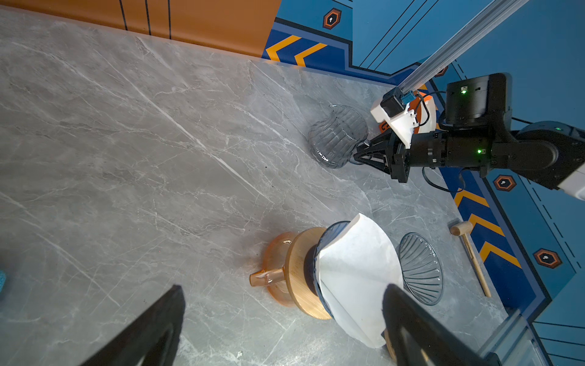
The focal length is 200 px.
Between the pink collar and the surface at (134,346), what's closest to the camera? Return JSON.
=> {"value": null}
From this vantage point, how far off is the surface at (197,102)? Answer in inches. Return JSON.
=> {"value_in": 14}
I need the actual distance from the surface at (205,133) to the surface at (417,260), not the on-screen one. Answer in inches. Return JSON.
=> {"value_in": 18}
